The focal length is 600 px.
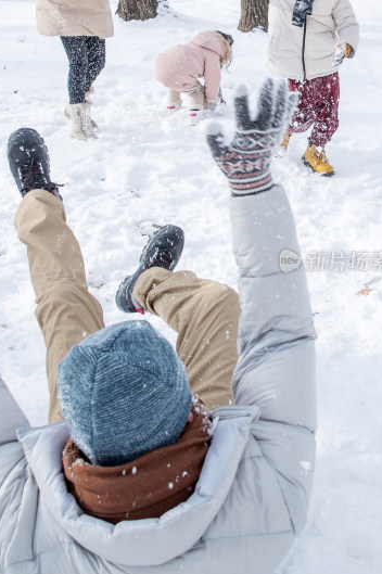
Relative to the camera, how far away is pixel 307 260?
342 cm

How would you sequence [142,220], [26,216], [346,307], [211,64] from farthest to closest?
[211,64], [142,220], [346,307], [26,216]

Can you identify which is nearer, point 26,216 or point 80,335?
point 80,335

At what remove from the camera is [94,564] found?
47.8 inches

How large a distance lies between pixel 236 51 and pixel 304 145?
236 centimetres

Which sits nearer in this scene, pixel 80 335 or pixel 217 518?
pixel 217 518

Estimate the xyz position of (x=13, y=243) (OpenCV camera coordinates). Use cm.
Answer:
(-110, -27, 362)

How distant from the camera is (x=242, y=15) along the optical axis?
696 centimetres

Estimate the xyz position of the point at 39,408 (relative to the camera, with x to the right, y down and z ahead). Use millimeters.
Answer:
(-642, 514, 2520)

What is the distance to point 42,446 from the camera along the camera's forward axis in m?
1.25

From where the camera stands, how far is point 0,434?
1336 mm

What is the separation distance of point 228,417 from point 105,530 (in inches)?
13.7

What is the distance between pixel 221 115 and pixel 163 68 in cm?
67

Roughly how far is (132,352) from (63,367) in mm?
154

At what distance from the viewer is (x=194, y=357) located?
2094 mm

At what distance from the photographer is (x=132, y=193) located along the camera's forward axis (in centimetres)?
410

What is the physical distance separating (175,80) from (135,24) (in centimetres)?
275

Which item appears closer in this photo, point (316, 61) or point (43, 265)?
point (43, 265)

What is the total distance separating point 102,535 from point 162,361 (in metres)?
0.34

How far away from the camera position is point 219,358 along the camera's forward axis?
80.0 inches

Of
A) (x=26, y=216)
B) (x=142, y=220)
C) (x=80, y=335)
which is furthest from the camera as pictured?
(x=142, y=220)

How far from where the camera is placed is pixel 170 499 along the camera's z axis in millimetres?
1173

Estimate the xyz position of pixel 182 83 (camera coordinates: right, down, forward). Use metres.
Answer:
(-0.07, -1.68, 4.84)
